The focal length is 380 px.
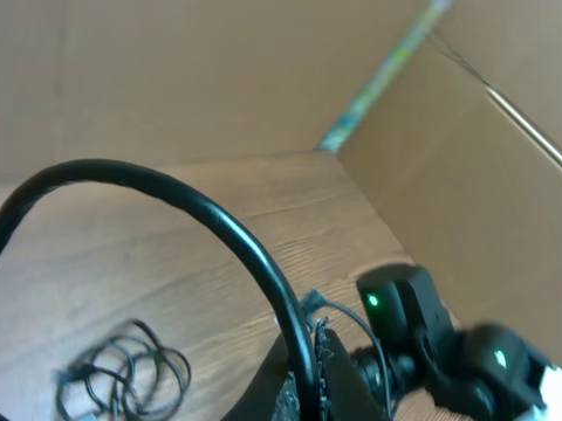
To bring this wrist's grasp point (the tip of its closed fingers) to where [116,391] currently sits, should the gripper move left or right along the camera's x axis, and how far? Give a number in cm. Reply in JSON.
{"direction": "left", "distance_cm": 22.9}

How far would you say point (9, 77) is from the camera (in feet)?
1.74

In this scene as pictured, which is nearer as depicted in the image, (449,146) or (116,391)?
(116,391)

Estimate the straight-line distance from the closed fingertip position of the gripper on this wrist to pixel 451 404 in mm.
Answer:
291

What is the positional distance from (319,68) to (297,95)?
0.254 ft

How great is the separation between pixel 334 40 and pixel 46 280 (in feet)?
2.22

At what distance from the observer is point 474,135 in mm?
837

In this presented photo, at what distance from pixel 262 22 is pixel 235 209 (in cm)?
37.6

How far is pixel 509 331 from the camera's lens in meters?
0.33

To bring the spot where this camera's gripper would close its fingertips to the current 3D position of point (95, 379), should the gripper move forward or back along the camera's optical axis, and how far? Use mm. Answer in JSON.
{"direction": "forward", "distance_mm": 437}

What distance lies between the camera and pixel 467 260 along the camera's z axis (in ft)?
2.96

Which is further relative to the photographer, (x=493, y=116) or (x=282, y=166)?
(x=282, y=166)

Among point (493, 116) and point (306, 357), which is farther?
point (493, 116)

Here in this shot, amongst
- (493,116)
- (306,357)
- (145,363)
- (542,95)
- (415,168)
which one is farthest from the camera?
(415,168)

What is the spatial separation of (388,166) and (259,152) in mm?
353

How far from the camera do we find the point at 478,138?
32.73 inches

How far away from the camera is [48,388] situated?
1.657ft

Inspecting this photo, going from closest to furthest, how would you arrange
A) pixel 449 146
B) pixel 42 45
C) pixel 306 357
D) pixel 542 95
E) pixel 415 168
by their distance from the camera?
pixel 306 357, pixel 42 45, pixel 542 95, pixel 449 146, pixel 415 168

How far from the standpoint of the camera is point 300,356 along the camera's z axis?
0.08 metres

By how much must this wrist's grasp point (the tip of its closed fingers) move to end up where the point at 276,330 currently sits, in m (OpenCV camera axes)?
(-0.014, 0.187, 0.607)

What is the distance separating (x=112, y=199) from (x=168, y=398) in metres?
0.36

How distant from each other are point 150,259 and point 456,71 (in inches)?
30.06

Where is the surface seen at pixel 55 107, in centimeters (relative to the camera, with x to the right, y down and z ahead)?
(-33.5, -15.5, 59.6)

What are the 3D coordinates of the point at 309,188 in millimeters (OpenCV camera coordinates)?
(78, -57, 1005)

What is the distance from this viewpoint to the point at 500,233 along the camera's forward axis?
83.2 centimetres

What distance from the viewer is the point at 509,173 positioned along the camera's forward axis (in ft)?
2.60

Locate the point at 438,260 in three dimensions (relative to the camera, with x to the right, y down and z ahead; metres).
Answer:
(0.412, 0.130, 0.961)
